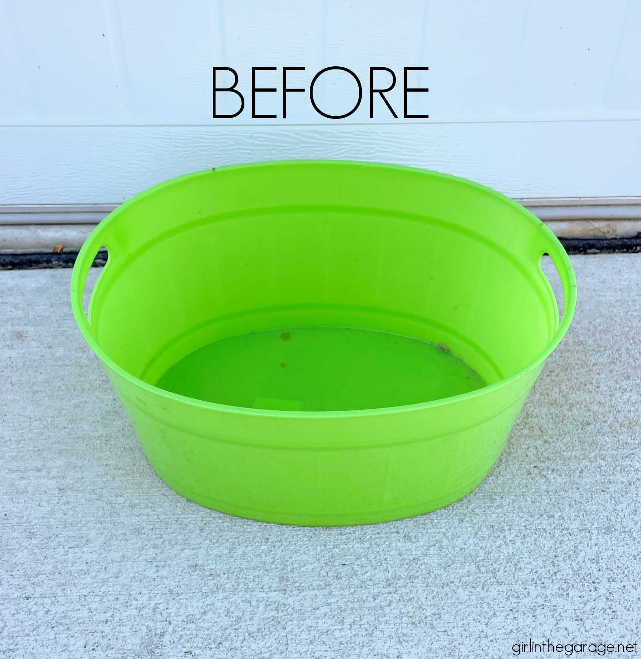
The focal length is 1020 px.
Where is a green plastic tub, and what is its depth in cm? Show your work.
Location: (324, 335)
Endpoints: (83, 331), (561, 335)
Span in the image = √((561 − 83)² + (335 − 331)²) = 478 px
True span ≈ 52.0 cm
Distance = focal length × true span / span in the image = 1020 × 52.0 / 478 = 111.0 cm
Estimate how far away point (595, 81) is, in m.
1.203
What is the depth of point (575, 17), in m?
1.149
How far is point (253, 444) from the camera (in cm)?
89.3
